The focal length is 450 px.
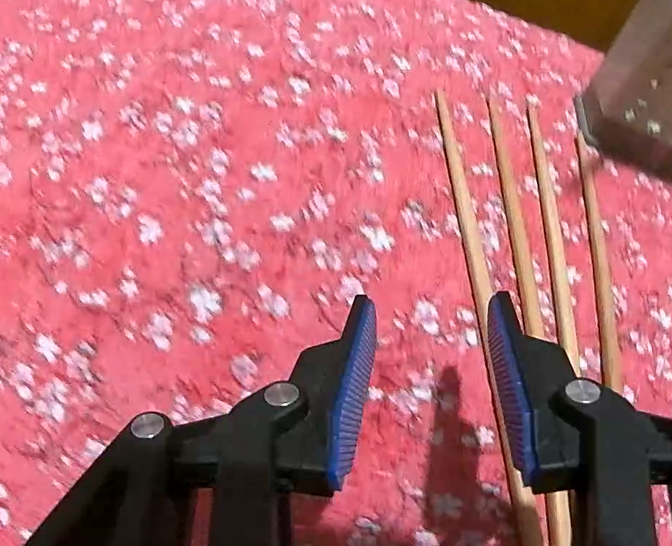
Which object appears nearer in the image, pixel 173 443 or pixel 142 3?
pixel 173 443

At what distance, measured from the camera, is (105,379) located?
0.454ft

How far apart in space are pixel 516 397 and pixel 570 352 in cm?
10.0

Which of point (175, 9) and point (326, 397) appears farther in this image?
point (175, 9)

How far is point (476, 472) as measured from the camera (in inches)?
5.52

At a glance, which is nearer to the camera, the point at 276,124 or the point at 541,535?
the point at 541,535

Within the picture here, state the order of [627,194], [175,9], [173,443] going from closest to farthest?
[173,443] < [627,194] < [175,9]

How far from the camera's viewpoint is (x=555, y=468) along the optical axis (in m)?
0.064

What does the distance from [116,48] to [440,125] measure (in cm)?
19.3

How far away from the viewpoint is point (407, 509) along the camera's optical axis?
0.432ft

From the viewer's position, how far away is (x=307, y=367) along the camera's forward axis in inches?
3.82

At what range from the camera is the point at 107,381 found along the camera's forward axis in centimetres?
13.8

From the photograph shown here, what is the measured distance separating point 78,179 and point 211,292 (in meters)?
0.083

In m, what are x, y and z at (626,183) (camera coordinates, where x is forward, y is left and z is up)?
(0.229, -0.174, 0.050)

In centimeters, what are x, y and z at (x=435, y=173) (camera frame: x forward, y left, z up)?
(20.7, -4.6, 4.7)

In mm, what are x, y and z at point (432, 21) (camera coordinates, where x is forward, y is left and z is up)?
(285, -64, 180)

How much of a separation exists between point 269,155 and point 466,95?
12.8cm

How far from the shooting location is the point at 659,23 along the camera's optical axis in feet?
0.542

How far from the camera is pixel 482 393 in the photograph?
0.156 meters

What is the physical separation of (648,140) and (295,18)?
0.792 ft

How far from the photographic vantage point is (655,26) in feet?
0.557

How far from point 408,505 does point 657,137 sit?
25.2 cm

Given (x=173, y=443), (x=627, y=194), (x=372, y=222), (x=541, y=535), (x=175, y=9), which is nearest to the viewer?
(x=173, y=443)
